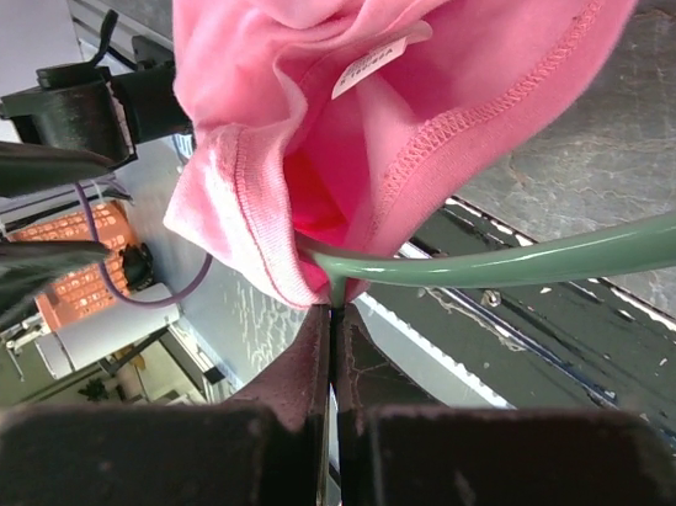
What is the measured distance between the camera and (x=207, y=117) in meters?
0.205

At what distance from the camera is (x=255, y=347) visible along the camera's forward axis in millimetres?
614

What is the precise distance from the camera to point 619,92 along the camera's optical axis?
194 millimetres

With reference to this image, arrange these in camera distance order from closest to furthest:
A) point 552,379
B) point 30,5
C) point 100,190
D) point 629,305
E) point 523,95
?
point 523,95, point 629,305, point 552,379, point 30,5, point 100,190

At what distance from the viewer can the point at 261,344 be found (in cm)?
58.9

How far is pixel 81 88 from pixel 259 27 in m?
0.261

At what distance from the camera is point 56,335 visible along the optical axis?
0.702 m

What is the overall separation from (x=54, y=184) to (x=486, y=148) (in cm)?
17.3

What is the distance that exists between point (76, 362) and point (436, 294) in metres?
0.614

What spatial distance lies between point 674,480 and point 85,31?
2.491 feet

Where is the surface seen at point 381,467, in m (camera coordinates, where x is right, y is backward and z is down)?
(0.003, -0.033, 0.015)

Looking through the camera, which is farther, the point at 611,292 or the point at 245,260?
the point at 611,292

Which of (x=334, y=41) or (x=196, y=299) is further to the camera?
(x=196, y=299)

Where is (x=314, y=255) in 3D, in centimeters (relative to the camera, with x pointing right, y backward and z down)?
(-0.6, -13.3, 0.1)

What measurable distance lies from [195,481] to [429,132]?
0.114 meters

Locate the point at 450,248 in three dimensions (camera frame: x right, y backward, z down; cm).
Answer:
(6.9, -29.8, -0.3)

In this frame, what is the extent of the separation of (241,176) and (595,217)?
16.7 centimetres

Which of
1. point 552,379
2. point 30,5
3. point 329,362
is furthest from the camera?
point 30,5

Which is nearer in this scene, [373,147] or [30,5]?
[373,147]

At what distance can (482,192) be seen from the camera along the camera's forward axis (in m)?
0.264

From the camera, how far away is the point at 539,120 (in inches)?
5.31

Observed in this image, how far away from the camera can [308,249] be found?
0.134 meters

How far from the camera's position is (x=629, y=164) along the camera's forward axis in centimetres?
20.1
